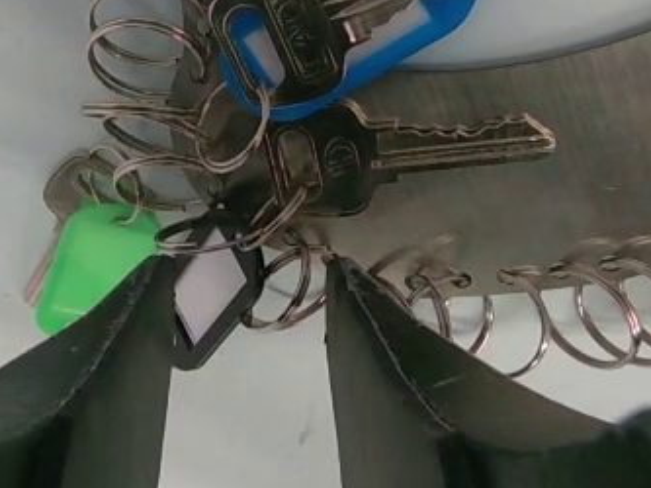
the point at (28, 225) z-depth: 7.0 inches
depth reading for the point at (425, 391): 3.4 inches
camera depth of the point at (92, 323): 4.2 inches
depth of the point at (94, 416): 3.0 inches
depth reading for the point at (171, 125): 5.9 inches
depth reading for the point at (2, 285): 7.5 inches
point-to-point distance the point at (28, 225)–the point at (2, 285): 0.9 inches
